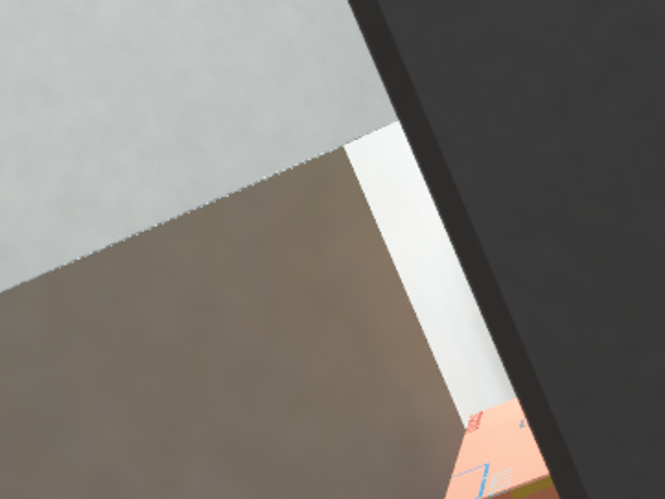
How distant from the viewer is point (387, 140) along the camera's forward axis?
0.746 meters

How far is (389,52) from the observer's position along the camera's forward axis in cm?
21.2

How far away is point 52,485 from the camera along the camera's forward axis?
721mm

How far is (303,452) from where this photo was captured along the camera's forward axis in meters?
0.688

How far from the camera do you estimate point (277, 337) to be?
2.234ft
